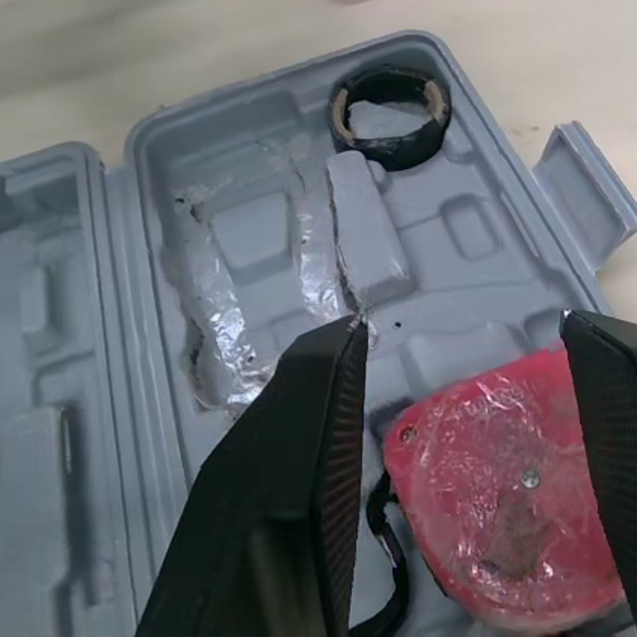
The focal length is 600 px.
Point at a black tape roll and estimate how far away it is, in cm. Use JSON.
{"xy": [382, 85], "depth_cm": 21.9}
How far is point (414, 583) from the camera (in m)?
0.149
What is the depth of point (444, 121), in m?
0.207
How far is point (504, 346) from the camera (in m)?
0.164
